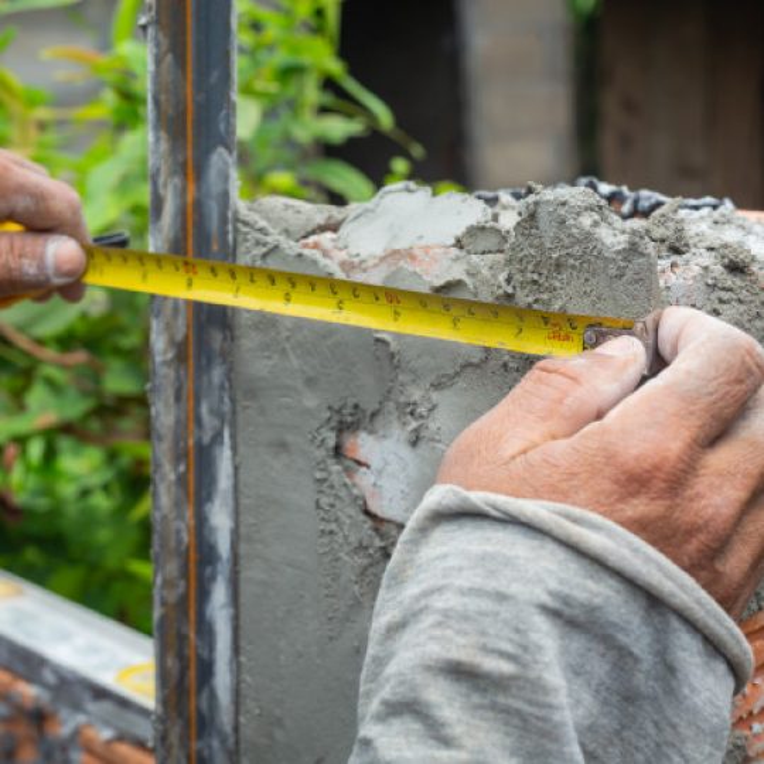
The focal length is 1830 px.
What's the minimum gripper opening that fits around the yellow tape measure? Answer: 0.7 inches.
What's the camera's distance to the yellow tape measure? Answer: 32.7 inches.
